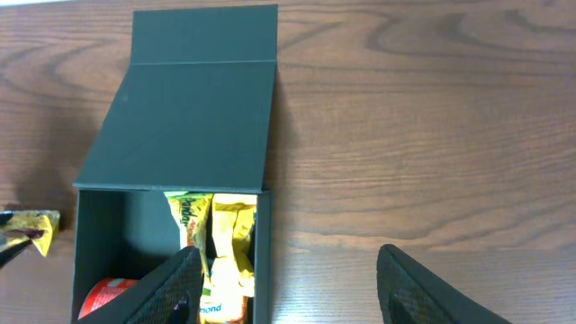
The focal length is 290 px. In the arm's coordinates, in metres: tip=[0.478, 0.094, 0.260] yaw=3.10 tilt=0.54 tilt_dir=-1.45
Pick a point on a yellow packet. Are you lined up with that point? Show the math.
Yellow packet: pixel (189, 203)
Spot straight below the gripper: (307, 211)
Gap right in the image ≈ -0.138 m
Gap up in the image ≈ 0.010 m
Image right, in the arm's axes = (cos(yaw), sin(yaw)) = (cos(3.10), sin(3.10)) = (-0.999, 0.042)
Image up, in the arm's axes = (-sin(yaw), cos(yaw)) = (-0.042, -0.999)
Move = gap right × image right + gap up × image up = -0.138 × (-0.999, 0.042) + 0.010 × (-0.042, -0.999) = (0.137, -0.016) m
Target = tip + move = (0.478, 0.094) + (0.137, -0.016) = (0.615, 0.078) m
Length of the move = √(0.137² + (-0.016)²) = 0.138 m
Lined up (within 0.02 m)? 0.138 ≥ 0.02, so no
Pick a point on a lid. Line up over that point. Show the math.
Lid: pixel (181, 140)
Spot straight below the gripper: (307, 211)
Gap right in the image ≈ -0.136 m
Gap up in the image ≈ 0.080 m
Image right, in the arm's axes = (cos(yaw), sin(yaw)) = (cos(3.10), sin(3.10)) = (-0.999, 0.042)
Image up, in the arm's axes = (-sin(yaw), cos(yaw)) = (-0.042, -0.999)
Move = gap right × image right + gap up × image up = -0.136 × (-0.999, 0.042) + 0.080 × (-0.042, -0.999) = (0.133, -0.086) m
Target = tip + move = (0.478, 0.094) + (0.133, -0.086) = (0.611, 0.008) m
Length of the move = √(0.133² + (-0.086)²) = 0.158 m
Lined up to begin with (within 0.02 m)? 0.158 ≥ 0.02, so no
